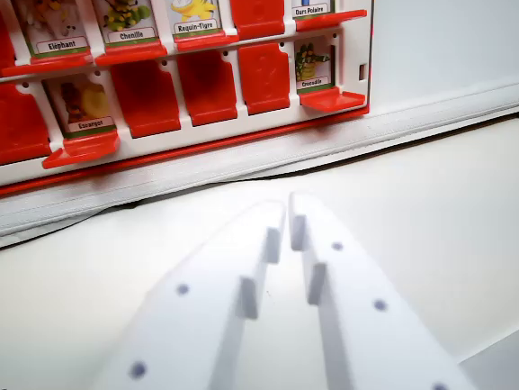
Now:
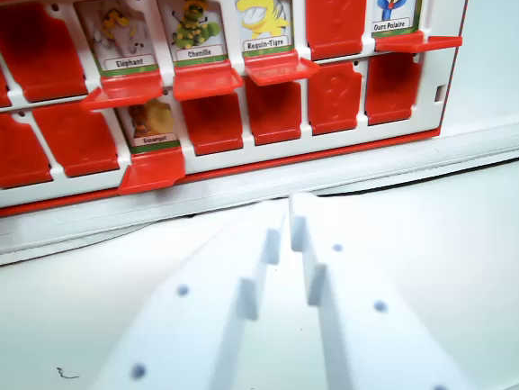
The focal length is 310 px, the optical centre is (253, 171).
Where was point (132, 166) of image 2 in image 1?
[64, 149]
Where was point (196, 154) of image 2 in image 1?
[133, 136]
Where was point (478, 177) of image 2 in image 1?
[412, 154]
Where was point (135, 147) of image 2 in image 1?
[70, 133]
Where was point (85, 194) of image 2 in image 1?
[17, 185]
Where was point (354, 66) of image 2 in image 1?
[280, 46]
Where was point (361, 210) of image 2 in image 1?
[306, 189]
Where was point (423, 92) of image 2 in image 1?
[347, 71]
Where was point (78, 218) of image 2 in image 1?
[10, 211]
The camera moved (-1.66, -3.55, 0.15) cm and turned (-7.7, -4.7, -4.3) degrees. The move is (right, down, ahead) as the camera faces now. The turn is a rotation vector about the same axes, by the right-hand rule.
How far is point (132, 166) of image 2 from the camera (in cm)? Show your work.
In image 1: (64, 149)
Lens distortion: small
Corrected for the turn = (64, 149) rotated by (7.7, 4.7, 4.3) degrees = (97, 95)
Shift in y = 95 − 166 = -71 px
Pixels from centre = 95 − 171 = -76 px
Depth = (focal length × move down − pixels from centre × move ahead) / shift = (310 × (-3.55) − (-76) × 0.15) / (-71) = (-1100.5 − (-11.4)) / (-71) = -1089.1 / (-71) = 15.3 cm
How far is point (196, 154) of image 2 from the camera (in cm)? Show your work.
In image 1: (133, 136)
Lens distortion: small
Corrected for the turn = (133, 136) rotated by (7.7, 4.7, 4.3) degrees = (163, 86)
Shift in y = 86 − 154 = -68 px
Pixels from centre = 86 − 171 = -85 px
Depth = (focal length × move down − pixels from centre × move ahead) / shift = (310 × (-3.55) − (-85) × 0.15) / (-68) = (-1100.5 − (-12.75)) / (-68) = -1087.75 / (-68) = 16.0 cm
